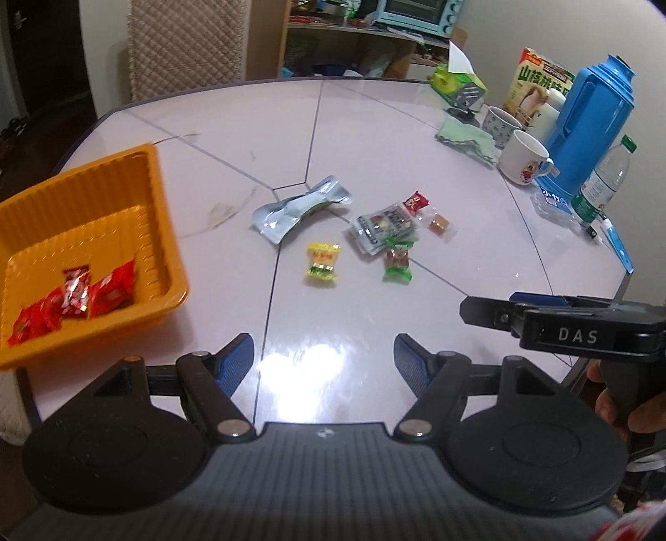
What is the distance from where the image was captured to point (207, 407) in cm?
6.8

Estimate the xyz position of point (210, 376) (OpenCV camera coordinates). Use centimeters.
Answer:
(-3.4, 3.4, 8.4)

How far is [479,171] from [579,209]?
0.223 metres

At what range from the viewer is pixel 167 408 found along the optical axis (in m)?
0.211

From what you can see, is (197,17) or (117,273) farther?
(197,17)

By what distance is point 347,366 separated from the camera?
0.263 meters

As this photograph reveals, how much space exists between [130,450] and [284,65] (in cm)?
151.7

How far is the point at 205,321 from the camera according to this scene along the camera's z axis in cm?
26.3

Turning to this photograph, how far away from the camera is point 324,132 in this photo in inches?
18.74

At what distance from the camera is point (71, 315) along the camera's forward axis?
0.741 feet

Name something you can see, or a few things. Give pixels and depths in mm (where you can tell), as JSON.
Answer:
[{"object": "yellow candy", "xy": [321, 261], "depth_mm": 306}, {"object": "orange tray", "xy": [158, 217], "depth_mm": 238}, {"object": "carton", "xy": [537, 83], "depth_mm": 539}, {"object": "silver pouch", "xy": [300, 208], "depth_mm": 330}, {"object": "small red packet", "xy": [415, 202], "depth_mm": 380}, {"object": "blue thermos", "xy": [591, 112]}]

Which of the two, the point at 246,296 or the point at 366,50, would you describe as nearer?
the point at 246,296

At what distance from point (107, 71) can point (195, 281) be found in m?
1.313

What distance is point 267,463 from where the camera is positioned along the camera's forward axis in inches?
1.95

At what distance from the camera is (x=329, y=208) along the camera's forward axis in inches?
14.66

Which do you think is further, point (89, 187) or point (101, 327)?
point (89, 187)

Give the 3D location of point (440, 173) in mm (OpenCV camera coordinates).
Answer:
(189, -146, 469)

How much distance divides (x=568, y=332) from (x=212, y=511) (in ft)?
0.509
